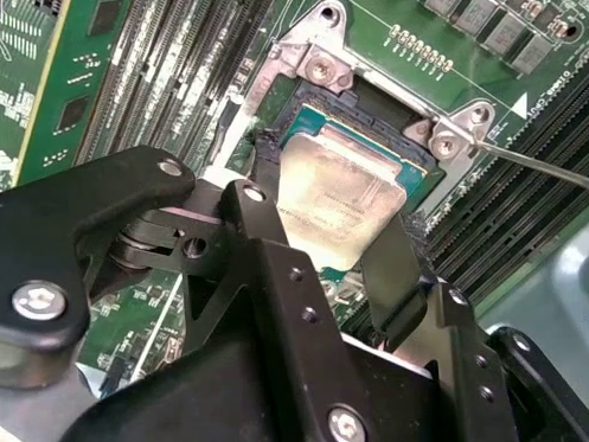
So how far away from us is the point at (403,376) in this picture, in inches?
3.4 in
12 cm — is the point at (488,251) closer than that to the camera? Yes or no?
No
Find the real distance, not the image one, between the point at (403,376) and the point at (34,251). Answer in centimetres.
6.6 cm
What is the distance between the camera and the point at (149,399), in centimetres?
5.9 cm
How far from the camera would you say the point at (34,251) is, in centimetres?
6.8 cm
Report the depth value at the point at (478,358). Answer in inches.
3.7 in
